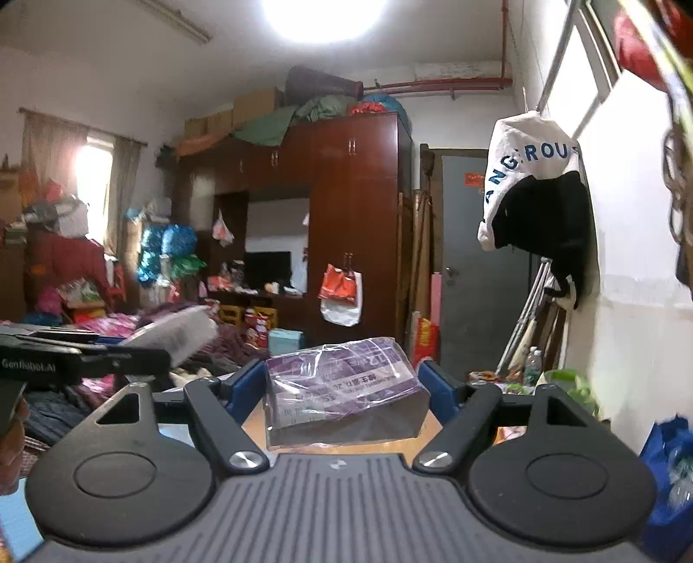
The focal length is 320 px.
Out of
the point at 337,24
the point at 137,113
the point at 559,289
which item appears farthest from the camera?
the point at 137,113

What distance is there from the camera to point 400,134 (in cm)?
244.4

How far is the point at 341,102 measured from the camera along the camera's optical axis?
8.305 feet

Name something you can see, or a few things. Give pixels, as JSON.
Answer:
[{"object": "purple wrapped pack", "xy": [342, 381]}]

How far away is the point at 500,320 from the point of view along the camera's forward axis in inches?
94.52

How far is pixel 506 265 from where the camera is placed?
238.7cm

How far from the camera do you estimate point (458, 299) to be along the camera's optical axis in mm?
2529

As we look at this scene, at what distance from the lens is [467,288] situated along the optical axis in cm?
249.9

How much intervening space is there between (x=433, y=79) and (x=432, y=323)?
2.30m

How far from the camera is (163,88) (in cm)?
287.3

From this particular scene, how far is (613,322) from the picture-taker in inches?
30.17

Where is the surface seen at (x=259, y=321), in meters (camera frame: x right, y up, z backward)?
(-0.726, -0.279, -2.723)

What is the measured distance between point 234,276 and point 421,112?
251.4 cm

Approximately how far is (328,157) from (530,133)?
1.81 meters

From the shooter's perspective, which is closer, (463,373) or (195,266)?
(463,373)

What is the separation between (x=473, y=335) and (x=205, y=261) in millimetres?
2664

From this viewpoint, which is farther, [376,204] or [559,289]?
[376,204]

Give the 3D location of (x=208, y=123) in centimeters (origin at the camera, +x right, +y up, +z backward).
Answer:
(-155.7, 190.8, -314.2)
